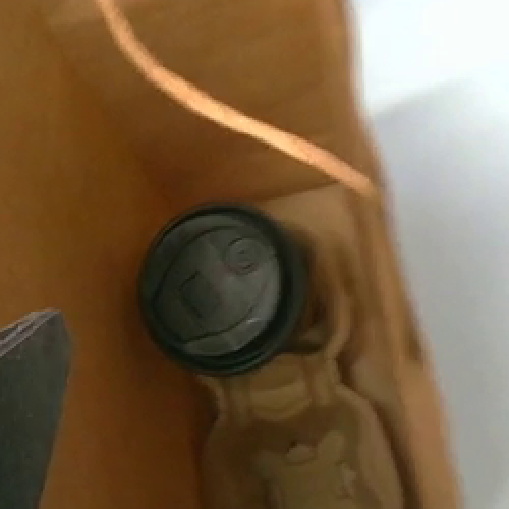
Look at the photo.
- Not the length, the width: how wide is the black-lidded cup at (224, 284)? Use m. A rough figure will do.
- 0.08 m
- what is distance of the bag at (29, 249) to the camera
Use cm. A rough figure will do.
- 31 cm
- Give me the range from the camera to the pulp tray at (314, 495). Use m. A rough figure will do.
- 0.44 m
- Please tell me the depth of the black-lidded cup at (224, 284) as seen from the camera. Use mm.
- 402 mm
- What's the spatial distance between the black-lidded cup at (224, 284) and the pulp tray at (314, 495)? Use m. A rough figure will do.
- 0.14 m
